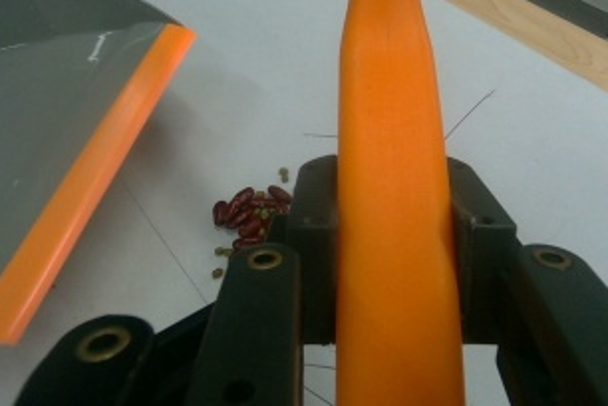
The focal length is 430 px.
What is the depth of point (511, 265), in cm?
7.4
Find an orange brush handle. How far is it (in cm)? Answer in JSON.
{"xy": [398, 335], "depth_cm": 7.3}
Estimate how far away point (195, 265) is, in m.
0.212
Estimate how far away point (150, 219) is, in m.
0.226
